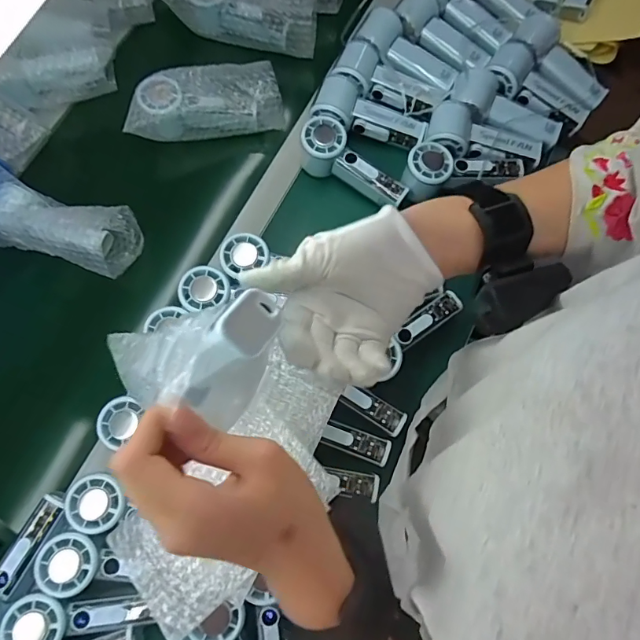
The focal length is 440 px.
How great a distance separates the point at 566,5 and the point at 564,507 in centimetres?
75.5

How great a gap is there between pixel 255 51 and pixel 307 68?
3.28 inches

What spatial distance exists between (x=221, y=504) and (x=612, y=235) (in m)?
0.294

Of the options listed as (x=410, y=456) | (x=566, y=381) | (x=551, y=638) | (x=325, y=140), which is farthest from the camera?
(x=325, y=140)

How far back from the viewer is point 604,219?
291mm

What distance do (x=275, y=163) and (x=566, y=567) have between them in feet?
1.969

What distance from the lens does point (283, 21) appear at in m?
0.617

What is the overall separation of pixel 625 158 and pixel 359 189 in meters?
0.343

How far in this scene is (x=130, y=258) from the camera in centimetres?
58.1

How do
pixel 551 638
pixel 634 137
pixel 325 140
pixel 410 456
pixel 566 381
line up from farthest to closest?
1. pixel 325 140
2. pixel 410 456
3. pixel 634 137
4. pixel 566 381
5. pixel 551 638

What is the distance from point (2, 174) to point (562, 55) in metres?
0.764

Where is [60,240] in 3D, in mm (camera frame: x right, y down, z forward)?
(-312, -96, 534)

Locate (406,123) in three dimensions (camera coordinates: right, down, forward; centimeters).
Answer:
(11.5, -26.4, 59.4)

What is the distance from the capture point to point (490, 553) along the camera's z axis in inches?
6.65

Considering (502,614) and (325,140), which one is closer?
(502,614)

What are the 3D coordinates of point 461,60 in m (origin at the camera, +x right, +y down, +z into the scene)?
(0.200, -0.365, 0.625)

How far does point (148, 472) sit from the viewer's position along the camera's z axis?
0.197 meters

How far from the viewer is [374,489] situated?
18.83 inches

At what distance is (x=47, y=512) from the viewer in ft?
1.537

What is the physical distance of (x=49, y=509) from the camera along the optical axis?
47.0cm

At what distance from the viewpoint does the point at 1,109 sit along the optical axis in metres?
0.573

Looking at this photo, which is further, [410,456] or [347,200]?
[347,200]
